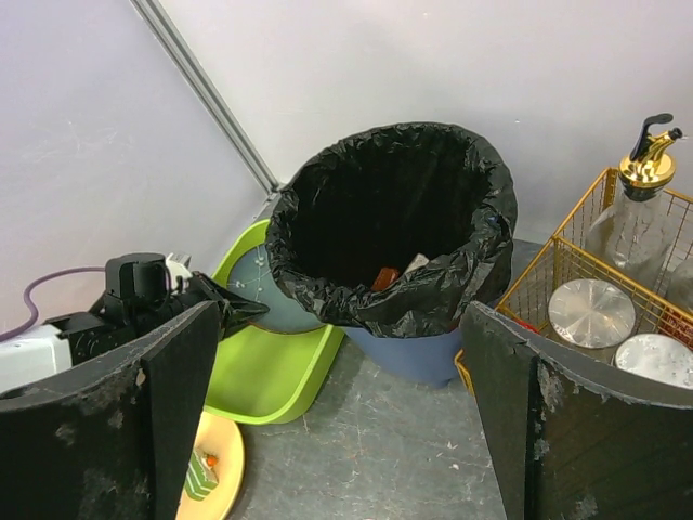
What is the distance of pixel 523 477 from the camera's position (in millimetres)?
101

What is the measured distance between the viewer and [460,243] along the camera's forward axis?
53.8cm

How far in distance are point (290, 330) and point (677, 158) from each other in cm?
56.3

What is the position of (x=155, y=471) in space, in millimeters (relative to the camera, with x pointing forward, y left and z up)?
(99, 45, -50)

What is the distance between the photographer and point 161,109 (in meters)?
0.809

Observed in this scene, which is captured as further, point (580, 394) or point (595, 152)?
point (595, 152)

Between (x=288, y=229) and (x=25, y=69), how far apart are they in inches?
20.44

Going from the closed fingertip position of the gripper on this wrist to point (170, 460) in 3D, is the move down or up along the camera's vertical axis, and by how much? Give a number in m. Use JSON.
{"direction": "down", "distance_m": 0.033}

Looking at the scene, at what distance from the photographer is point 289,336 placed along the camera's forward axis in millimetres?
718

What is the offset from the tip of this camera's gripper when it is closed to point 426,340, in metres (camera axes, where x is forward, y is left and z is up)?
(0.288, -0.086, -0.064)

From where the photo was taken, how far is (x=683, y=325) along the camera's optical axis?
13.40 inches

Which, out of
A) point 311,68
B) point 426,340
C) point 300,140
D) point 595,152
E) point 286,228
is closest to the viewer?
point 426,340

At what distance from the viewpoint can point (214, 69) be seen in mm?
805

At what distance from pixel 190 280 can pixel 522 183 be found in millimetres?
515

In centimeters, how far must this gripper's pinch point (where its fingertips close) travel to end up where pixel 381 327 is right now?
22.1

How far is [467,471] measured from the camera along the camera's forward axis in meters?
0.501

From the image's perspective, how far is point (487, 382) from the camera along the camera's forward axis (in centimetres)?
12.3

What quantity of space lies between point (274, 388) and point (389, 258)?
0.274 metres

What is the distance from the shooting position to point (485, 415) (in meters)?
0.126

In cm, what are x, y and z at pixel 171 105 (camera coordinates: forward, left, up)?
(82.1, 33.8, 30.3)

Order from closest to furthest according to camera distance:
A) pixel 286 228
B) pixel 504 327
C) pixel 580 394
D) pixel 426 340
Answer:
pixel 580 394
pixel 504 327
pixel 426 340
pixel 286 228

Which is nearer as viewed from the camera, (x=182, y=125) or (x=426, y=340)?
(x=426, y=340)

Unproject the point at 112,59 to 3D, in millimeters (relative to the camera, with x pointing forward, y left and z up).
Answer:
(721, 401, 347)

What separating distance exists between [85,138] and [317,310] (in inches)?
23.67

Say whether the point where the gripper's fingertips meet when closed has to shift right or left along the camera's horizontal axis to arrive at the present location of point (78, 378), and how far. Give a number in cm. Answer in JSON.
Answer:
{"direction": "left", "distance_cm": 5.1}

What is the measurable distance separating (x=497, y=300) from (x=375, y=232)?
0.215 m
